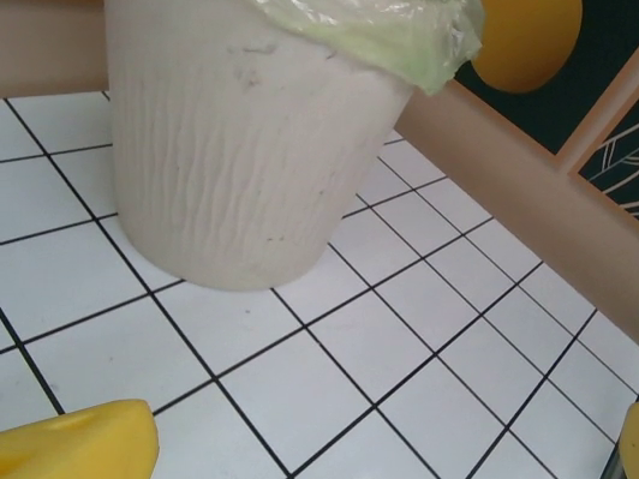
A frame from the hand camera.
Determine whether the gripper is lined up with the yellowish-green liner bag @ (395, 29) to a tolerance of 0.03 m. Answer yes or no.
no
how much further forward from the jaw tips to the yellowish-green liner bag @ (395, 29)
0.246 m
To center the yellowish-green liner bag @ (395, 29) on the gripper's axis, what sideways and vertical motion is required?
right by 0.005 m; up by 0.066 m
